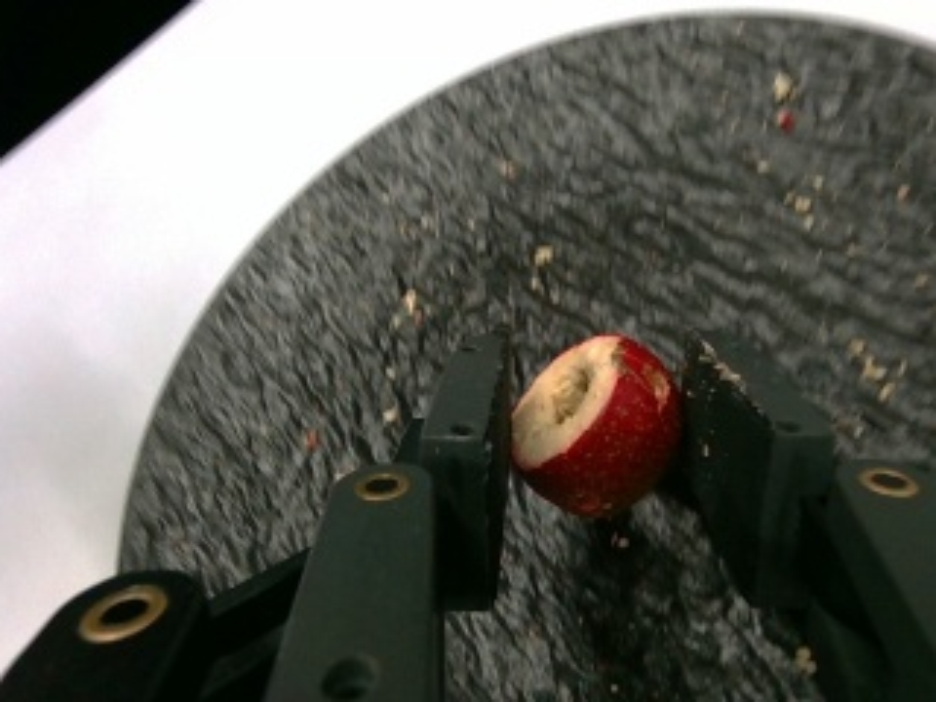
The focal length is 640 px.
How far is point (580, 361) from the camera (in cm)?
9.5
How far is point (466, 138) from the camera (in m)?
0.185
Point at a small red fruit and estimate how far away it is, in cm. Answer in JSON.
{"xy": [601, 428], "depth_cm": 8.8}
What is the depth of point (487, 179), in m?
0.178
